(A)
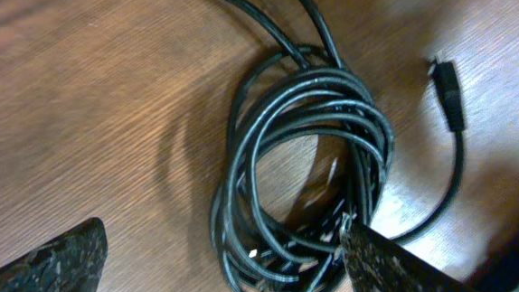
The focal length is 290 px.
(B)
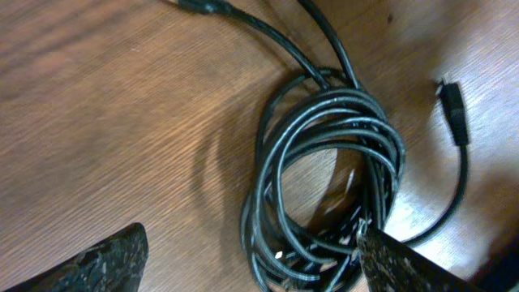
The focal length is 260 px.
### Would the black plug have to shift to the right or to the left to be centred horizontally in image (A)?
left

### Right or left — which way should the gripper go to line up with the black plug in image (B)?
right

